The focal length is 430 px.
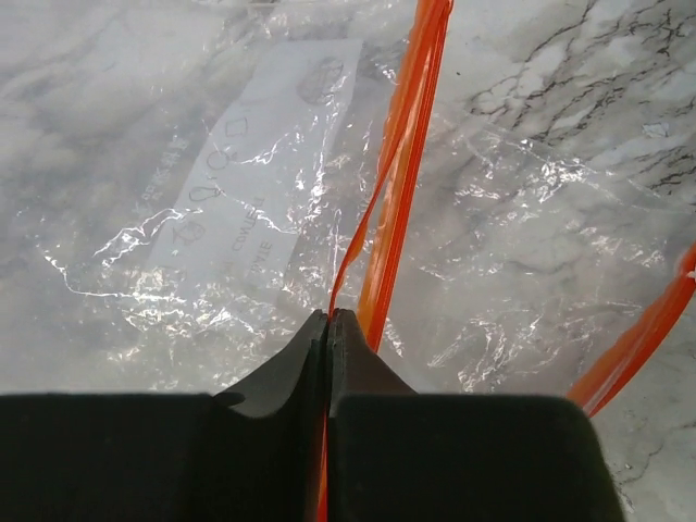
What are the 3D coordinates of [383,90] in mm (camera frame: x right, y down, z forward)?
(17, -96, 231)

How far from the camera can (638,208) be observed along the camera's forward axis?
0.624 ft

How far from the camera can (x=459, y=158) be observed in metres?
0.213

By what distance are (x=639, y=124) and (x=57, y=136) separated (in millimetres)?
335

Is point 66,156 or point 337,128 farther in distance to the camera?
point 66,156

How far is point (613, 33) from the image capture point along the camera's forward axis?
212mm

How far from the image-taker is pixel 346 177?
0.223 metres

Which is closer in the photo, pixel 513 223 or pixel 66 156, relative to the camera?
pixel 513 223

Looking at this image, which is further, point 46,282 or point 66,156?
point 66,156

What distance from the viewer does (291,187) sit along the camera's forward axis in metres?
0.229

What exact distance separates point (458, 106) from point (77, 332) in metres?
0.240

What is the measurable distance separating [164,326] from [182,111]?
130mm

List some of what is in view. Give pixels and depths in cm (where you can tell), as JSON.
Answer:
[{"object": "orange zipper", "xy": [408, 131]}, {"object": "zip-top bag", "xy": [227, 216], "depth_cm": 23.2}]

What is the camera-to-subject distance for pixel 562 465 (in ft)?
0.098

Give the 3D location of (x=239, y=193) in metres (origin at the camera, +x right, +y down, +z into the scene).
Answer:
(-0.062, -0.041, 0.234)

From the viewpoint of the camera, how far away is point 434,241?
0.206 meters

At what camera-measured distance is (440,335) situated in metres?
0.195

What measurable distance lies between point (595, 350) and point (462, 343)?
55 mm
